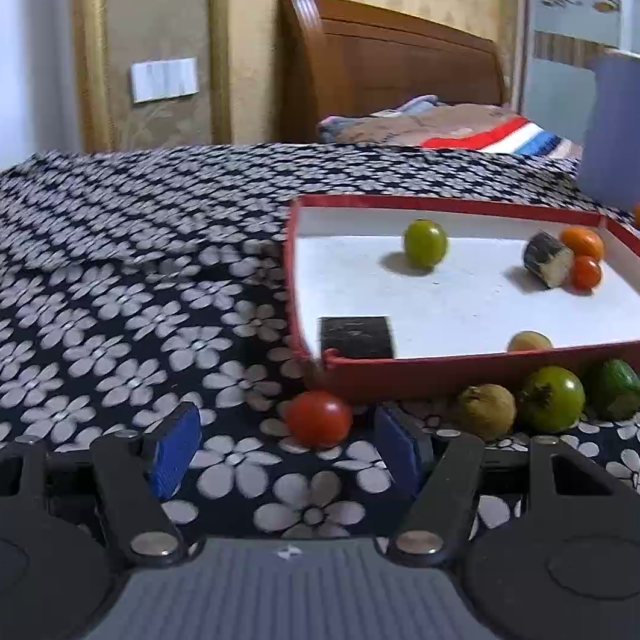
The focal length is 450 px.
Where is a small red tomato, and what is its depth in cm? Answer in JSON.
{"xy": [317, 417], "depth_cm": 18.6}
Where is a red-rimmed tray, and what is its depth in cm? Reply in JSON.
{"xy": [454, 319], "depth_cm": 27.3}
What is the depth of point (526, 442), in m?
0.183
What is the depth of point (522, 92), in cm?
290.3
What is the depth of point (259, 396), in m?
0.217
